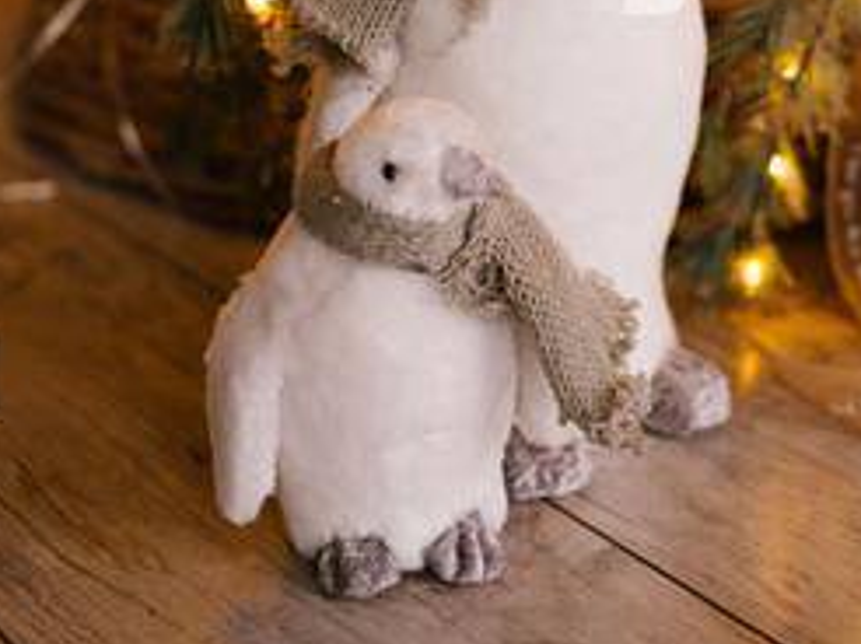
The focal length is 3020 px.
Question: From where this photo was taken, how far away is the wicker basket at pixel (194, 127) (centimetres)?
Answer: roughly 192.7 centimetres

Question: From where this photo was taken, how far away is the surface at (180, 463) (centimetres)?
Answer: roughly 160.5 centimetres

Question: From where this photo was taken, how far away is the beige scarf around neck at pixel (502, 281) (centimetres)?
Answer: roughly 144.6 centimetres

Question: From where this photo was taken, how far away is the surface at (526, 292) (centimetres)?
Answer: roughly 144.1 centimetres

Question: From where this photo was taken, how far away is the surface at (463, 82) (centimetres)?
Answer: roughly 152.0 centimetres

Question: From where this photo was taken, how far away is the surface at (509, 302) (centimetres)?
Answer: roughly 145.2 centimetres

